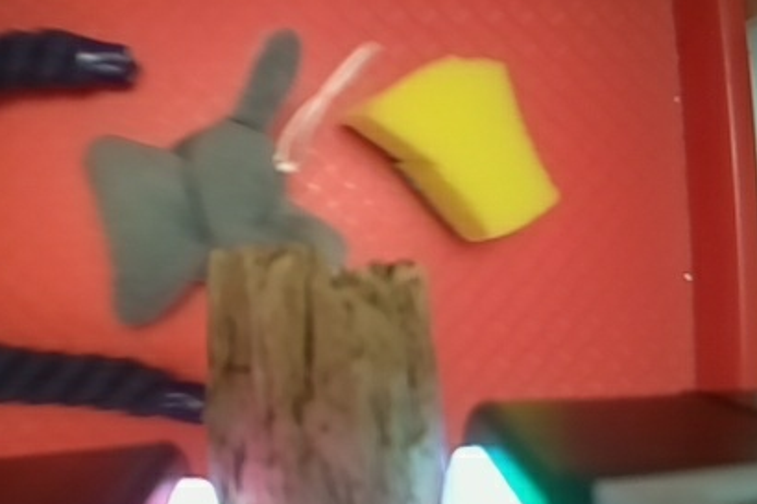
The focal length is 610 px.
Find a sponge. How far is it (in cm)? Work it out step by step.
Location: (449, 126)
Edge pixels: (412, 75), (514, 231)
Size in the image = √((514 - 412)² + (231 - 75)²) = 186 px
True size ≈ 5.3 cm
Depth = focal length · true size / size in the image = 610 · 5.3 / 186 = 17.4 cm
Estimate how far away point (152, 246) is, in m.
0.161
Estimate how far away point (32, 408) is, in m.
0.187
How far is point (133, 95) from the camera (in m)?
0.188
